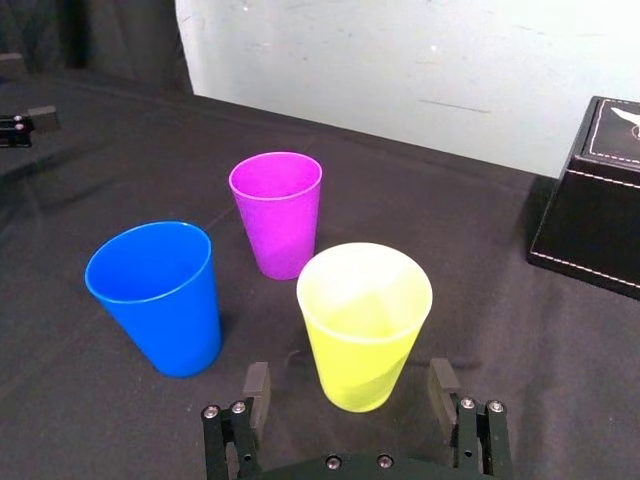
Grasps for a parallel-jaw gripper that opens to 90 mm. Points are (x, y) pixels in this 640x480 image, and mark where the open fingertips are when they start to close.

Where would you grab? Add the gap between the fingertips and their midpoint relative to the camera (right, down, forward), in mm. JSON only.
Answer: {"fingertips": [[281, 319], [443, 333]], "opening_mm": 84, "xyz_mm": [19, 42, 205]}

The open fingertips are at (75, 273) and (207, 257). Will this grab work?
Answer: No

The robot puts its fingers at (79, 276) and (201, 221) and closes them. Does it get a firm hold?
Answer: No

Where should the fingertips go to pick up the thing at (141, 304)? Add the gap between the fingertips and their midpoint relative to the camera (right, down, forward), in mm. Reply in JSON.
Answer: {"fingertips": [[85, 327], [235, 267]], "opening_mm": 85, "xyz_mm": [-90, 28, 224]}

